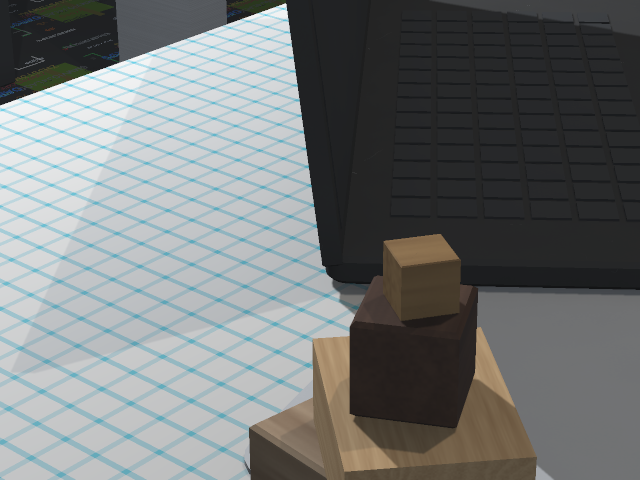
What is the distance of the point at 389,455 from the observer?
444 mm

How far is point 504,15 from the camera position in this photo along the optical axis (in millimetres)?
898

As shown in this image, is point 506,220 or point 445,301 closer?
point 445,301

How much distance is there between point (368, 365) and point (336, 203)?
187 millimetres

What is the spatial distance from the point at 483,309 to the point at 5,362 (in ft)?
0.586

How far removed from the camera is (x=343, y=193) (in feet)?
2.162

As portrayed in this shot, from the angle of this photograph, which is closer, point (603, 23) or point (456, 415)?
point (456, 415)

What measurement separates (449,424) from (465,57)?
412mm

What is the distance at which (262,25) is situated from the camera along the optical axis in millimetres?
930

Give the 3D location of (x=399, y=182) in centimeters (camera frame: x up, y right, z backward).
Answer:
(2.4, 3.4, -69.8)

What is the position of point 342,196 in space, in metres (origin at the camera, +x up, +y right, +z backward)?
(0.017, 0.009, -0.654)

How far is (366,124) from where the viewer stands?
2.490ft

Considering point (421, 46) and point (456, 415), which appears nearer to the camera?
point (456, 415)

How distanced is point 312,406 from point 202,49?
16.15 inches

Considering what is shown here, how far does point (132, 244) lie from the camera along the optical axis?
681mm

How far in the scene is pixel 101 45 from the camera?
300.4 cm

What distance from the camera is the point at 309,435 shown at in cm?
50.5
